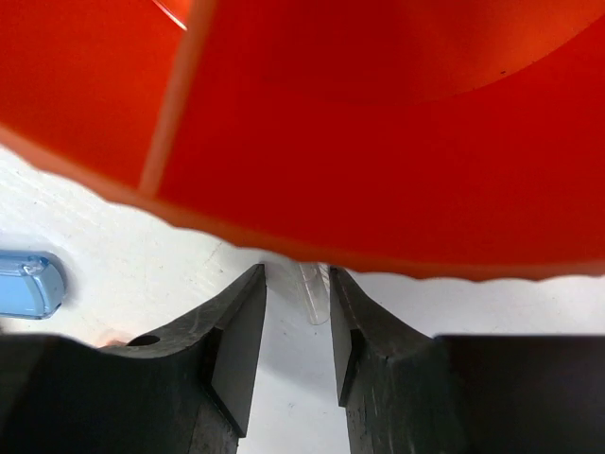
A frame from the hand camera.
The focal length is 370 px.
Point 284,298 sits 156 millimetres from the camera.
From where the picture was taken, point 364,347 is about 69 millimetres away.
Point 313,43 is at a depth of 111 millimetres.
Comparing point 104,408 with point 2,287, the object at greater depth is point 2,287.
